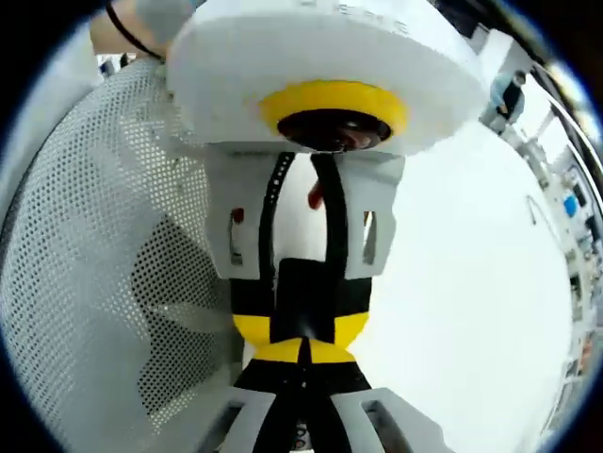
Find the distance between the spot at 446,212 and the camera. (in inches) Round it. 8 inches
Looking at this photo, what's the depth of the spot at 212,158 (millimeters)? 69 millimeters
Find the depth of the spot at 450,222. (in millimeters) 194 millimeters
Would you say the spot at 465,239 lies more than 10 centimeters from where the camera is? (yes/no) yes
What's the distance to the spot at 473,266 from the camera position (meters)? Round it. 0.17 meters
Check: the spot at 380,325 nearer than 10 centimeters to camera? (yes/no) no
